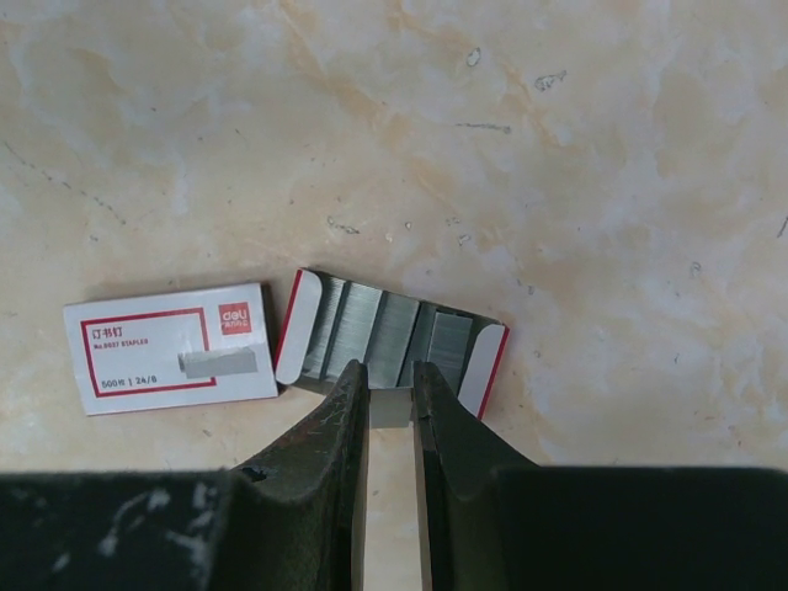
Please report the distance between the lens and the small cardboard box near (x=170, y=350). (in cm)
17.5 centimeters
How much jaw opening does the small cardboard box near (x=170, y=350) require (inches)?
1.5 inches
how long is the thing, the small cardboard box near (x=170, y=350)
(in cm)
6.7 centimeters
